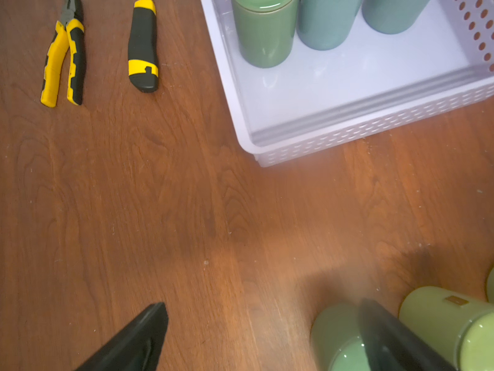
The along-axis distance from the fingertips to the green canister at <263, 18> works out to 21.8 cm.
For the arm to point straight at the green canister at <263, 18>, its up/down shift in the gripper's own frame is 14.1 cm up.
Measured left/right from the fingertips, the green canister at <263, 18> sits 0.1 cm left.
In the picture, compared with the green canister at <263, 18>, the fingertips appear lower.
